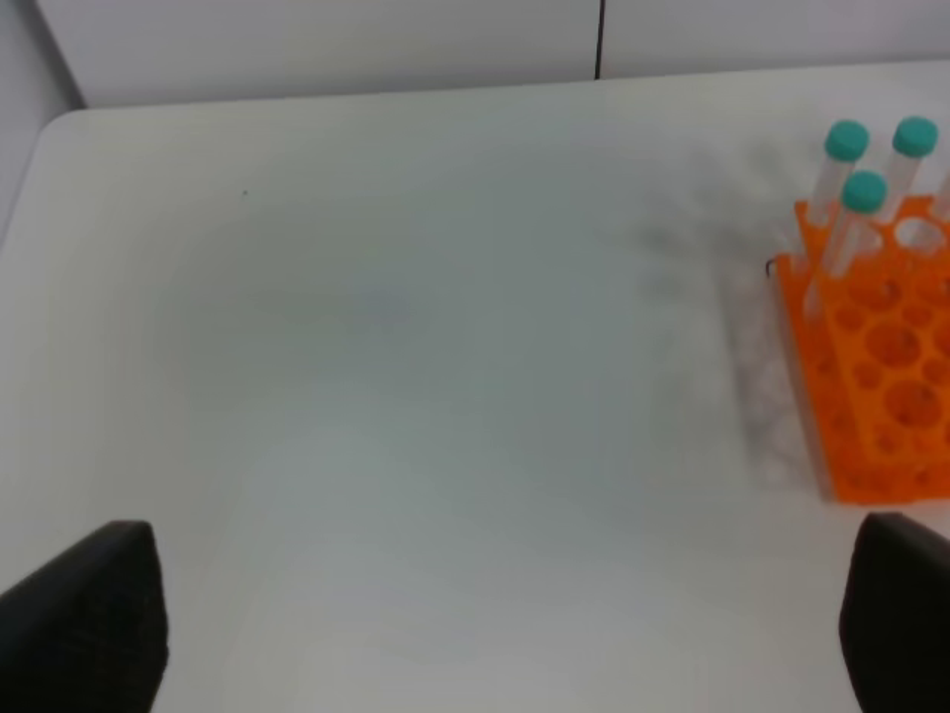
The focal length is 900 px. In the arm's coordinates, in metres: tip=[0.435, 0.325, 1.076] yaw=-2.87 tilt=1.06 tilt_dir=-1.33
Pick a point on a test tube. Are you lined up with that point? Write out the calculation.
Test tube: pixel (846, 144)
Where the gripper would land if it went straight down: below the image
Gap right in the image ~ 0.192 m
Gap up in the image ~ 0.312 m
Image right, in the arm's axes = (cos(yaw), sin(yaw)) = (cos(-2.87), sin(-2.87)) = (-0.963, -0.268)
Image up, in the arm's axes = (-sin(yaw), cos(yaw)) = (0.268, -0.963)
Move = gap right * image right + gap up * image up = 0.192 * (-0.963, -0.268) + 0.312 * (0.268, -0.963) = (-0.101, -0.352) m
Target = tip + move = (0.435, 0.325) + (-0.101, -0.352) = (0.334, -0.027) m
Length of the move = sqrt((-0.101)**2 + (-0.352)**2) = 0.366 m
Lined up (within 0.02 m)? 0.366 >= 0.02, so no
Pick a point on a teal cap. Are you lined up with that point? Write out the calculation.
Teal cap: pixel (915, 137)
Where the gripper would land if it went straight down: below the image
Gap right in the image ~ 0.227 m
Gap up in the image ~ 0.317 m
Image right, in the arm's axes = (cos(yaw), sin(yaw)) = (cos(-2.87), sin(-2.87)) = (-0.963, -0.268)
Image up, in the arm's axes = (-sin(yaw), cos(yaw)) = (0.268, -0.963)
Move = gap right * image right + gap up * image up = 0.227 * (-0.963, -0.268) + 0.317 * (0.268, -0.963) = (-0.134, -0.366) m
Target = tip + move = (0.435, 0.325) + (-0.134, -0.366) = (0.301, -0.041) m
Length of the move = sqrt((-0.134)**2 + (-0.366)**2) = 0.390 m
Lined up (within 0.02 m)? 0.390 >= 0.02, so no
